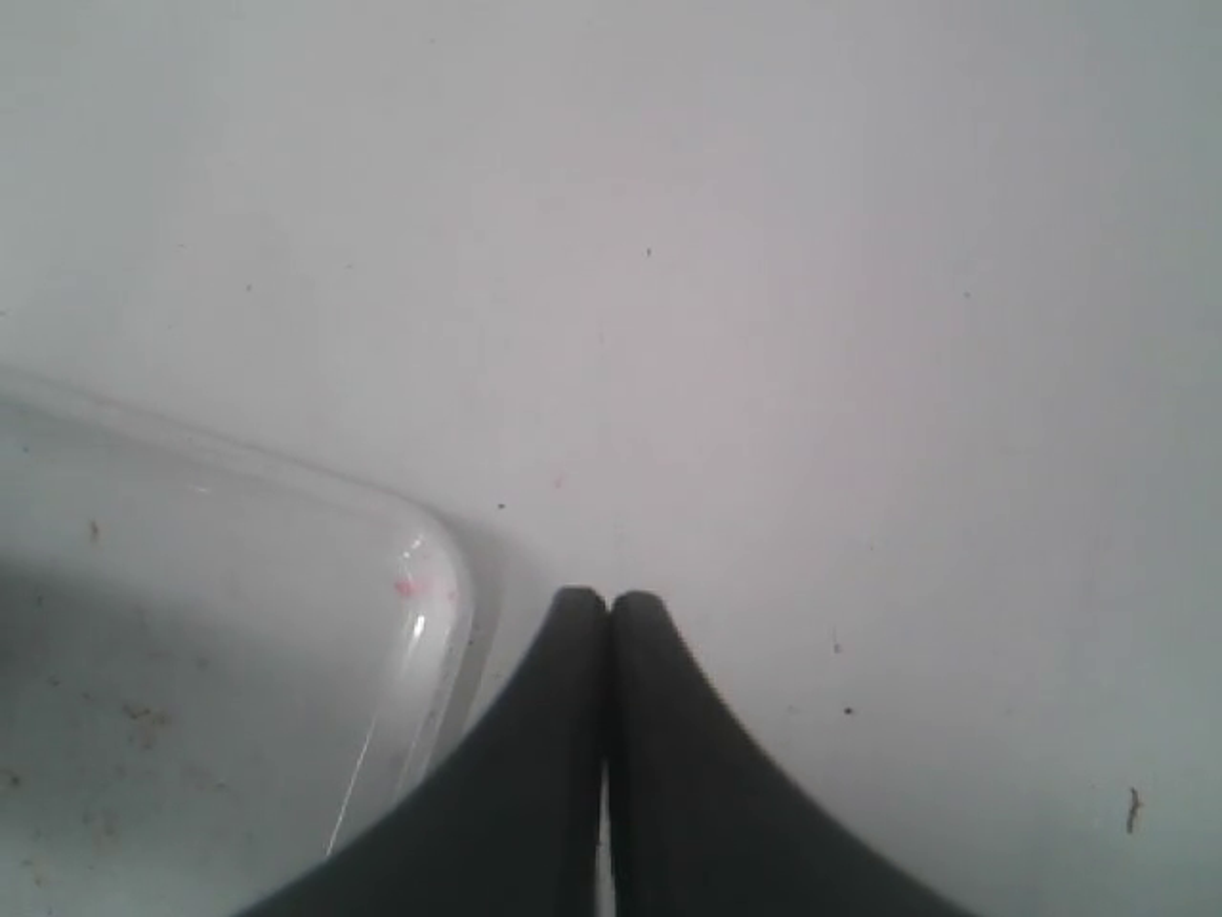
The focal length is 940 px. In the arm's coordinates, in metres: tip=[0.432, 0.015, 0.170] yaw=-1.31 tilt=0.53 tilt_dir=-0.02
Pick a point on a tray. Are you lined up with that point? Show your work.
Tray: pixel (413, 572)
Where the gripper would land: (505, 604)
Gap right in the picture ≈ -0.027 m
Gap up in the picture ≈ 0.009 m
Picture right, in the arm's axes = (cos(yaw), sin(yaw)) = (cos(-1.31), sin(-1.31)) = (0.258, -0.966)
Picture up, in the arm's axes = (-sin(yaw), cos(yaw)) = (0.966, 0.258)
Move = gap right × picture right + gap up × picture up = -0.027 × (0.258, -0.966) + 0.009 × (0.966, 0.258) = (0.002, 0.028) m
Target = tip + move = (0.432, 0.015) + (0.002, 0.028) = (0.434, 0.043) m
Distance to move = √(0.002² + 0.028²) = 0.028 m
Lined up (within 0.02 m)? 0.028 ≥ 0.02, so no
